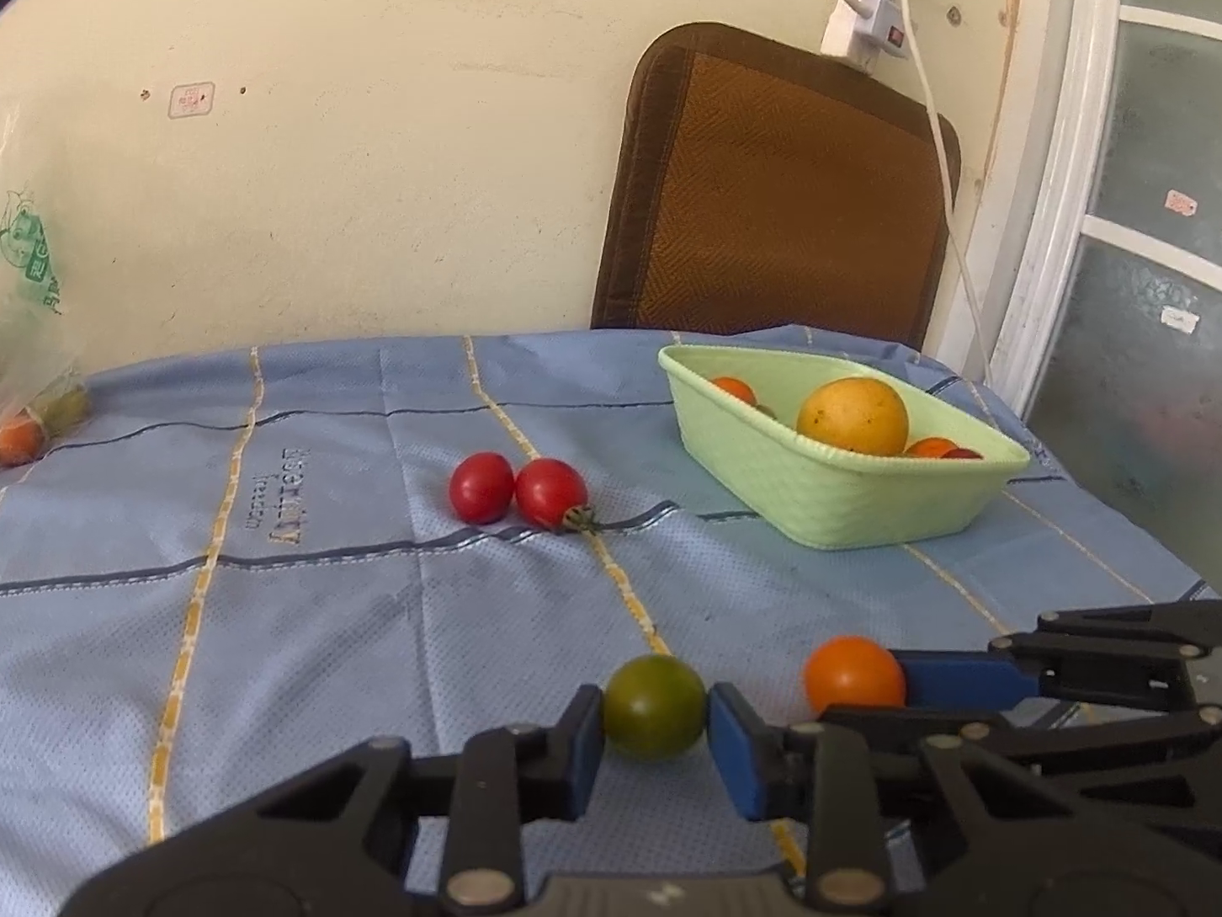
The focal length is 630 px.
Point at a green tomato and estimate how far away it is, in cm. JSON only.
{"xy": [654, 706], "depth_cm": 14.4}
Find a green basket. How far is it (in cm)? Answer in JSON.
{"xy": [827, 498], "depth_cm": 25.4}
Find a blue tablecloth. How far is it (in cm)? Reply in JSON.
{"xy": [312, 648], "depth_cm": 17.2}
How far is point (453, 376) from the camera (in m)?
0.404
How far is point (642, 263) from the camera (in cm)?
44.6
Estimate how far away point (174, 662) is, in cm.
14.9
